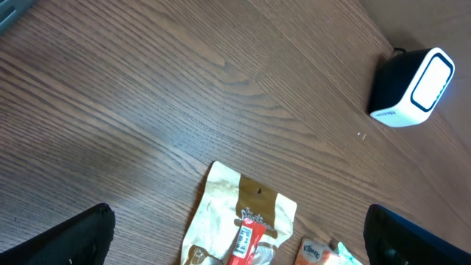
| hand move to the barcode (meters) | right by 0.006, down by 0.164, forward by 0.113 |
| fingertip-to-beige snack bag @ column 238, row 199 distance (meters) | 0.196 |
